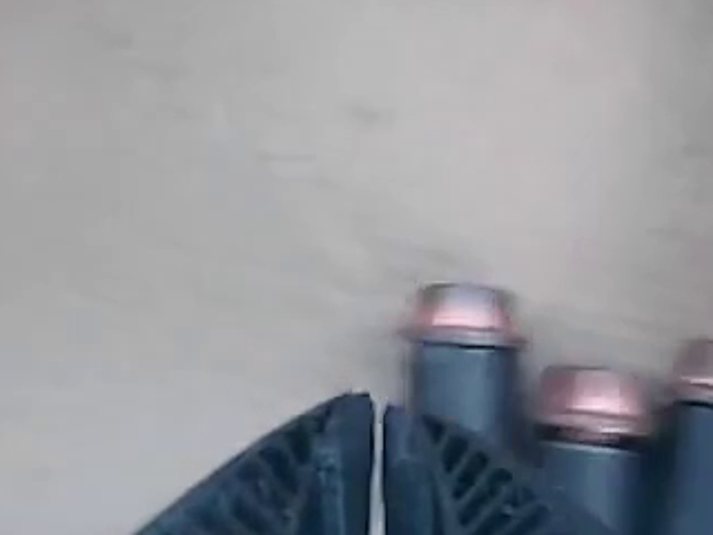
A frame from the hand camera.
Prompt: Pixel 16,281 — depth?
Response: 189 mm

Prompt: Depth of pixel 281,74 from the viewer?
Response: 185 mm

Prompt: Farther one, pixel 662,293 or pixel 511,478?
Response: pixel 662,293

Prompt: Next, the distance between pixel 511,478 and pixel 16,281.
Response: 113 mm

